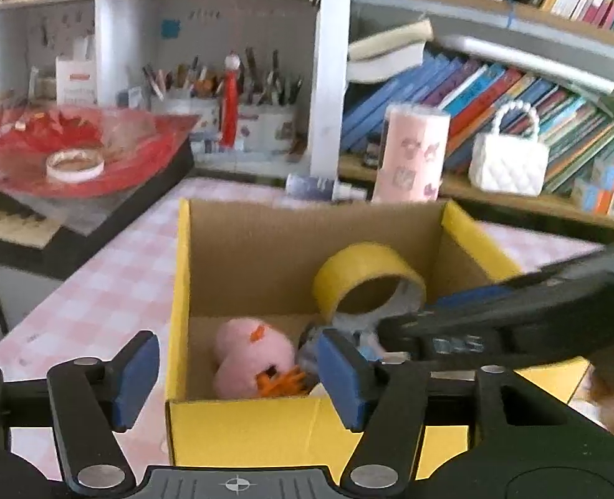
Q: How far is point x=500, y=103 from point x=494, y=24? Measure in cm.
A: approx 14.4 centimeters
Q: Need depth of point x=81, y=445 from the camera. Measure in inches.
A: Looks like 2.5 inches.
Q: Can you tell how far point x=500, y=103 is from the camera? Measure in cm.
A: Somewhere near 66.3 centimeters.
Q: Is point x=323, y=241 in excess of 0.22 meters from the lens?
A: yes
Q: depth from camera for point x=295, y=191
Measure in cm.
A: Maybe 67.8 centimeters.
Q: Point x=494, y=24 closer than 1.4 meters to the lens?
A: yes
